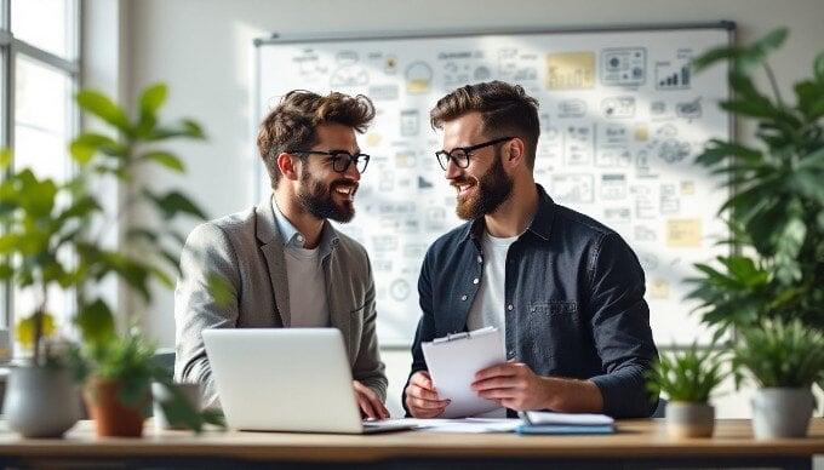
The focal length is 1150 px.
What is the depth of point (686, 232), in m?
4.895
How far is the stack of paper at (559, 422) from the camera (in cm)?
220.3
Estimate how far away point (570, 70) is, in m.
4.996
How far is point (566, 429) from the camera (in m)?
2.154
